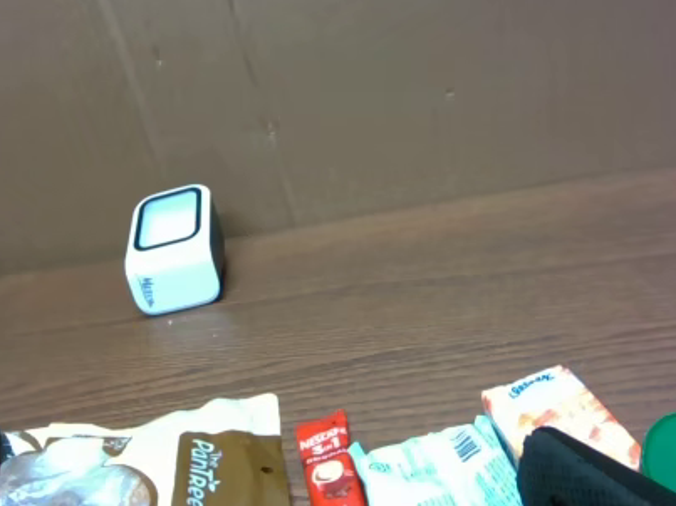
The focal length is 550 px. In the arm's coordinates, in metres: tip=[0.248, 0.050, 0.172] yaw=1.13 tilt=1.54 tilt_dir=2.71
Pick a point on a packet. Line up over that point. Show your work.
Packet: at (171, 486)
Spot straight below the gripper: below the image
Gap right in the image ≈ -0.101 m
Gap up in the image ≈ 0.146 m
Image right, in the arm's axes = (cos(yaw), sin(yaw)) = (cos(1.13), sin(1.13)) = (0.427, 0.904)
Image up, in the arm's axes = (-sin(yaw), cos(yaw)) = (-0.904, 0.427)
Move = gap right × image right + gap up × image up = -0.101 × (0.427, 0.904) + 0.146 × (-0.904, 0.427) = (-0.175, -0.029) m
Target = tip + move = (0.248, 0.050) + (-0.175, -0.029) = (0.073, 0.021) m
Distance to move = √((-0.175)² + (-0.029)²) = 0.177 m
Lined up to begin with (within 0.02 m)? 0.177 ≥ 0.02, so no
